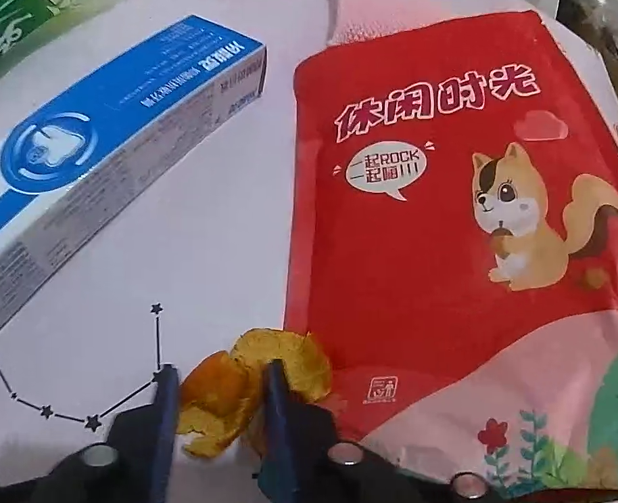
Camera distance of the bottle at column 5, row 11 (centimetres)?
16 centimetres
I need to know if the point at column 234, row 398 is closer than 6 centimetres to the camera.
no
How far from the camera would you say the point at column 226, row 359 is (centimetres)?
13 centimetres
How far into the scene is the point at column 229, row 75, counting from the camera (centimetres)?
17 centimetres
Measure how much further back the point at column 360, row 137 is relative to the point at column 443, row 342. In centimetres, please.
6 centimetres
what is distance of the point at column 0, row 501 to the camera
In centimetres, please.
5 centimetres
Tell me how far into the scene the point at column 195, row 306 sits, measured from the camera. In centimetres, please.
15 centimetres
